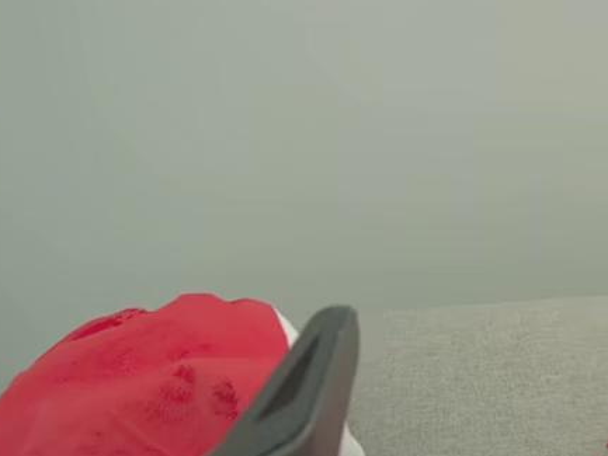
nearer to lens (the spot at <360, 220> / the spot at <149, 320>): the spot at <149, 320>
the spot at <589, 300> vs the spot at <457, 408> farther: the spot at <589, 300>
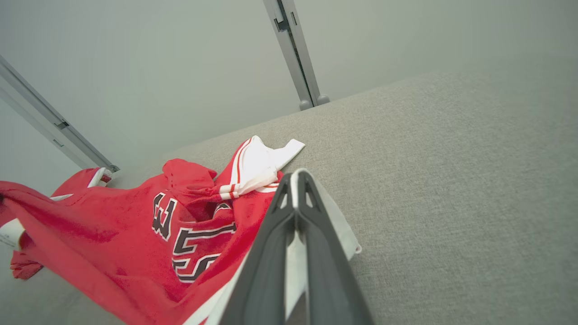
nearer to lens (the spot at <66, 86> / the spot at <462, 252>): the spot at <462, 252>
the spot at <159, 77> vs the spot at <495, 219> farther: the spot at <159, 77>
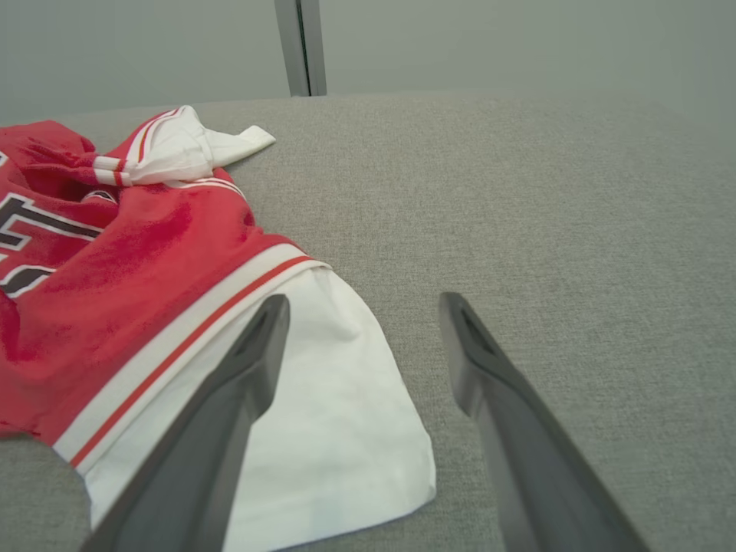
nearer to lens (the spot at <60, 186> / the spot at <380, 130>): the spot at <60, 186>
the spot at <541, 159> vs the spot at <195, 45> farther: the spot at <195, 45>
